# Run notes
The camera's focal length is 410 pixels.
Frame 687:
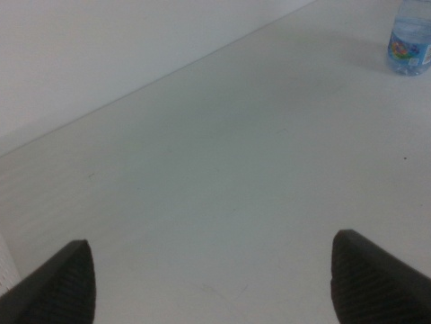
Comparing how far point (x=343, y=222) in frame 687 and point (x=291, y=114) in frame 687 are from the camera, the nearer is point (x=343, y=222) in frame 687.
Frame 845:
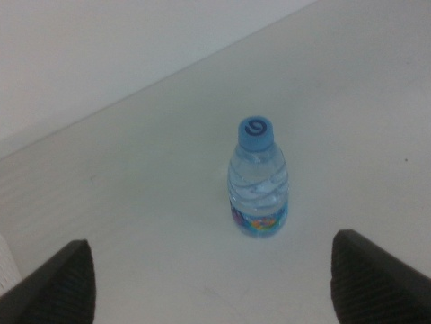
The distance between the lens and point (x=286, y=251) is 0.457 m.
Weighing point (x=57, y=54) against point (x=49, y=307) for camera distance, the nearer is point (x=49, y=307).
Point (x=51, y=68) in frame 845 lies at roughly 0.561 m from the camera.
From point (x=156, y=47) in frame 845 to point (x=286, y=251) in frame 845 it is 0.369 m.
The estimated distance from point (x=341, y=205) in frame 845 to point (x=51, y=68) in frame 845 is 0.424 m.
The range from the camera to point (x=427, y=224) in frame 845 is 0.454 m.
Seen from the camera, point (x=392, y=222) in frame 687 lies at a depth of 0.461 m.
